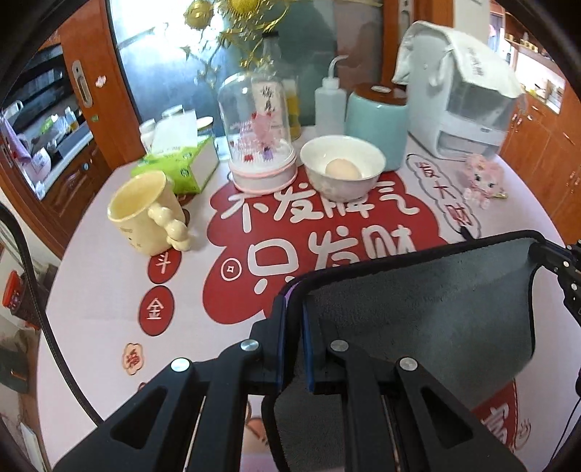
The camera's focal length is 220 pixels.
Estimate the distance from the camera to the teal jar located at (x=378, y=123).
A. 12.9 centimeters
B. 27.0 centimeters
C. 56.7 centimeters
B
Estimate the distance from the camera to the yellow mug located at (x=145, y=214).
A. 13.5 centimeters
B. 8.6 centimeters
C. 5.5 centimeters
D. 21.0 centimeters
D
Estimate the distance from the camera to the grey towel located at (x=418, y=309).
A. 19.4 centimeters
B. 40.5 centimeters
C. 9.3 centimeters
D. 84.4 centimeters
A
Estimate the distance from the camera to the table located at (x=109, y=291).
A. 11.2 centimeters
B. 23.9 centimeters
B
Estimate the distance from the camera to the white bowl located at (x=340, y=190).
A. 56.0 centimeters
B. 26.1 centimeters
C. 120.2 centimeters
B
Estimate the distance from the camera to point (x=285, y=273).
A. 37.2 centimeters
B. 15.9 centimeters
C. 24.3 centimeters
C
What's the depth to point (x=385, y=126)?
A. 27.0 centimeters
B. 15.7 centimeters
C. 9.2 centimeters
A
As seen in the photo, which lies farther from the camera: point (x=186, y=92) or point (x=150, y=308)?
A. point (x=186, y=92)
B. point (x=150, y=308)
A
